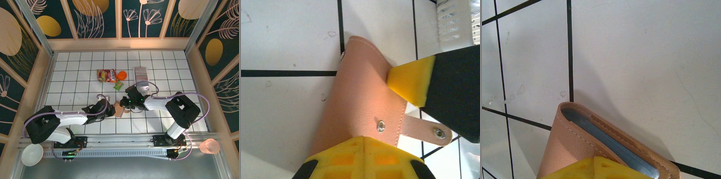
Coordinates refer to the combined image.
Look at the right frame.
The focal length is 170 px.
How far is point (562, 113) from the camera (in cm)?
10.8
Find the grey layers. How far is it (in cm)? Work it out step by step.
Location: (611, 143)
Edge pixels: (562, 109), (658, 178)
Size in the image = √((658 − 562)² + (178 − 109)²) = 118 px
Physical size ≈ 6.6 cm
Distance = focal length × physical size ÷ size in the image = 170 × 6.6 ÷ 118 = 9.5 cm
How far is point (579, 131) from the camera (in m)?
0.091
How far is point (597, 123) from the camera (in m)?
0.100
